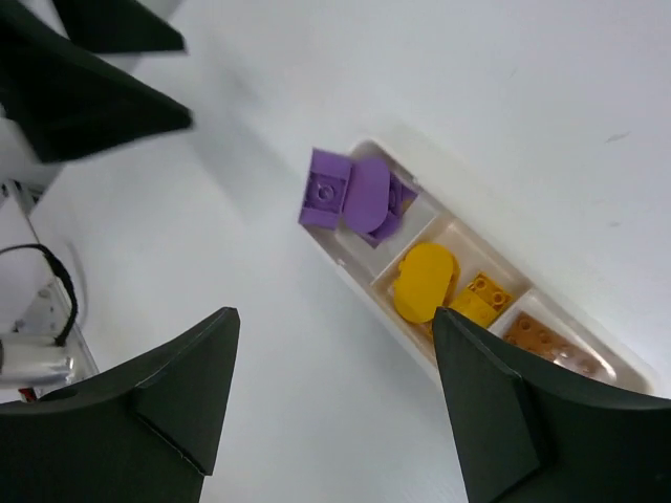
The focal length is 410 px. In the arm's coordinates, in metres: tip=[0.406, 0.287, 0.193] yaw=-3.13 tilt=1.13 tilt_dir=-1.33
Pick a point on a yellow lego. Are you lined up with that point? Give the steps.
Yellow lego: pixel (430, 267)
Where the gripper would land, going straight down: (449, 333)
Gap right in the picture ~ -0.005 m
Gap up in the picture ~ 0.050 m
Picture right, in the arm's axes = (cos(yaw), sin(yaw)) = (cos(-3.13), sin(-3.13)) = (-1.000, -0.012)
Picture up, in the arm's axes = (-sin(yaw), cos(yaw)) = (0.012, -1.000)
Move = gap right * picture right + gap up * picture up = -0.005 * (-1.000, -0.012) + 0.050 * (0.012, -1.000) = (0.006, -0.050) m
New position = tip + move = (0.406, 0.287) + (0.006, -0.050) = (0.412, 0.237) m
Length of the move = sqrt(0.006**2 + (-0.050)**2) = 0.050 m
Lined up (within 0.02 m)? 0.050 >= 0.02, so no
